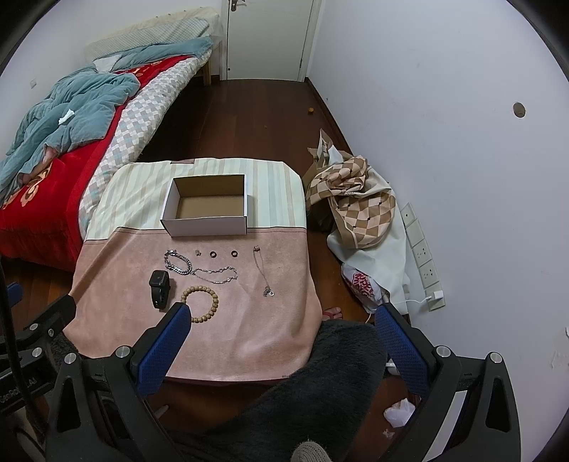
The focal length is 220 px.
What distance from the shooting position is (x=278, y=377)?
13.74 inches

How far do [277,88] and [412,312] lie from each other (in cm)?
225.1

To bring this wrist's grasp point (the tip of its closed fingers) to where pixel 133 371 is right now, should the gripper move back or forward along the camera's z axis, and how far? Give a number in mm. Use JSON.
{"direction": "back", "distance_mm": 74}

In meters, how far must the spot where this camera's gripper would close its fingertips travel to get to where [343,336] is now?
0.295

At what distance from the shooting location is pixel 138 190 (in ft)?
1.651

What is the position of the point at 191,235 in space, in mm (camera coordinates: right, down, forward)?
(-206, -14, 466)

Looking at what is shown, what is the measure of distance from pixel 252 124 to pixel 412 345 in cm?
167.8

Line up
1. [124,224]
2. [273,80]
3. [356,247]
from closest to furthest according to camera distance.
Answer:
[124,224], [356,247], [273,80]

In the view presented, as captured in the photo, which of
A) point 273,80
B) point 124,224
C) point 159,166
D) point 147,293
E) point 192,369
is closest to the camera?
point 192,369

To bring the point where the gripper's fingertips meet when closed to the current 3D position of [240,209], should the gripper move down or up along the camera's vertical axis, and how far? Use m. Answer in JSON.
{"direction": "up", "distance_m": 0.112}

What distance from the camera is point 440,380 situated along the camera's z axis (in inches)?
1.86

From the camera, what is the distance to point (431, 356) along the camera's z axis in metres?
0.060

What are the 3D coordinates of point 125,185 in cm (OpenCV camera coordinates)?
(-46.8, -16.5, 51.1)

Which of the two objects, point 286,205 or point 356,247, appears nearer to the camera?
point 286,205

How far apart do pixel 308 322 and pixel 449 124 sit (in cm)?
78.9

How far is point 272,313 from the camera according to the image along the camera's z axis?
16.22 inches

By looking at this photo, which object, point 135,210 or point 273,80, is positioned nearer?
point 135,210

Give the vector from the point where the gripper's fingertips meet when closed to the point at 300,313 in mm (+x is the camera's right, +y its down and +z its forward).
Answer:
(34, 108, 296)

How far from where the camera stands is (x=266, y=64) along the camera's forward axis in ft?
5.892

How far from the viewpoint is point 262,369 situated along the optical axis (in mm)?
355

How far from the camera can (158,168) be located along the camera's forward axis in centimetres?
55.7

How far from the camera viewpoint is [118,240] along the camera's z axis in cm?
41.9

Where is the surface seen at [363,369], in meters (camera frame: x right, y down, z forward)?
(0.129, 0.203, 0.289)

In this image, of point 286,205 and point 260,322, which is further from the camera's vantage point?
point 286,205

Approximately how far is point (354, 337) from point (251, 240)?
0.295m

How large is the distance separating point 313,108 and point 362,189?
124.6 cm

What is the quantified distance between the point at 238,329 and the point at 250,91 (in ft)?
6.994
